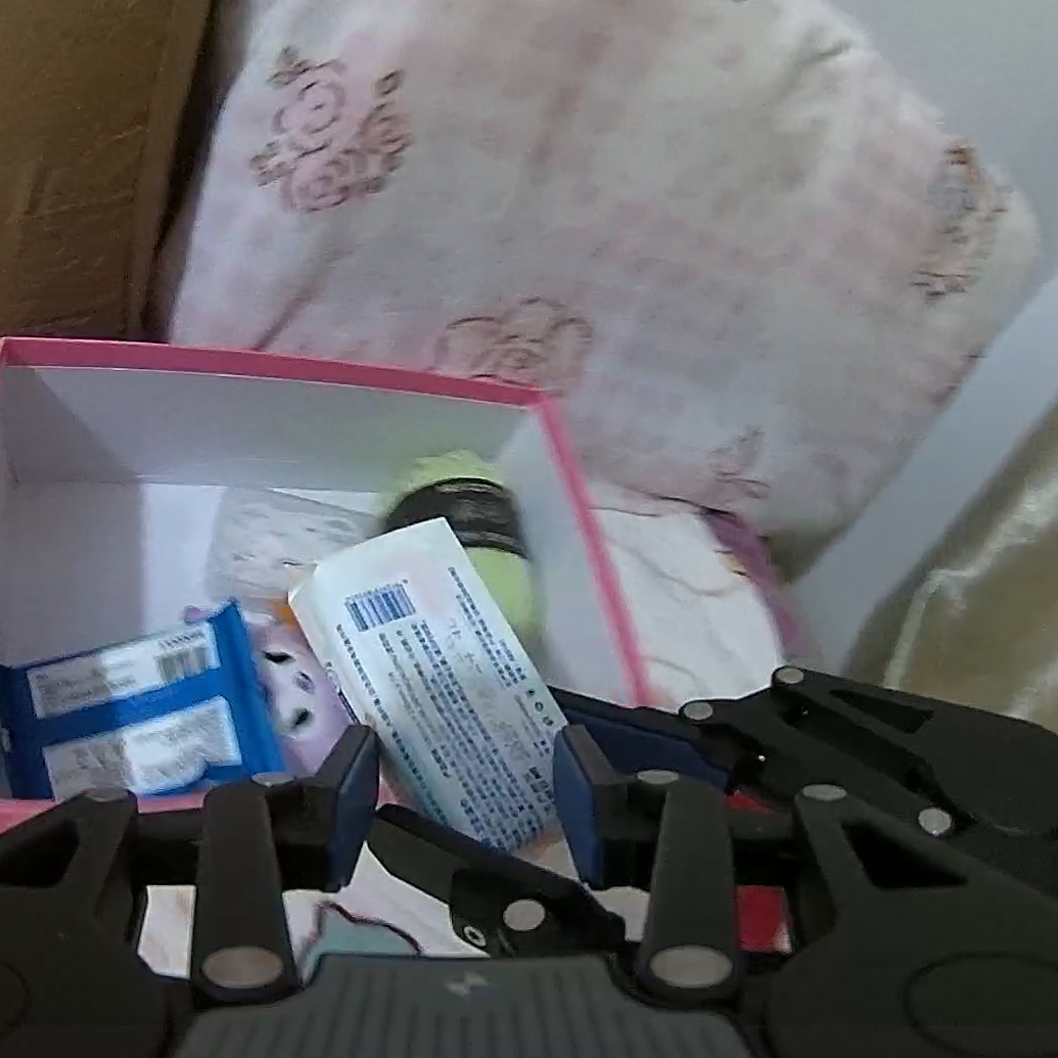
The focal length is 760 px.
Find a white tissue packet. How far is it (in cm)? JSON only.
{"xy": [400, 617], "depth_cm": 16.4}
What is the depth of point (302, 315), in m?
0.375
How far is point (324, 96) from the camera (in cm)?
29.0
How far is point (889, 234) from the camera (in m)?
0.410
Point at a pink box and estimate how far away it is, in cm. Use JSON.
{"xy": [104, 456], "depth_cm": 37.4}
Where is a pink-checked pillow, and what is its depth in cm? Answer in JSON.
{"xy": [621, 175], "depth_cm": 35.7}
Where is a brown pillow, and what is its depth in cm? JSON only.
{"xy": [25, 239], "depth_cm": 27.3}
